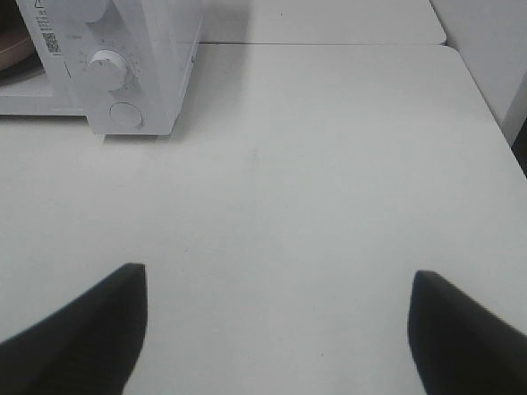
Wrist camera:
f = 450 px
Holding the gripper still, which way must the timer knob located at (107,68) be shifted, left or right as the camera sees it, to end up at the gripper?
right
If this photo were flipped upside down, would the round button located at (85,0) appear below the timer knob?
yes
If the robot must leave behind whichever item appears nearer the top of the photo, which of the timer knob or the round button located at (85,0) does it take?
the timer knob
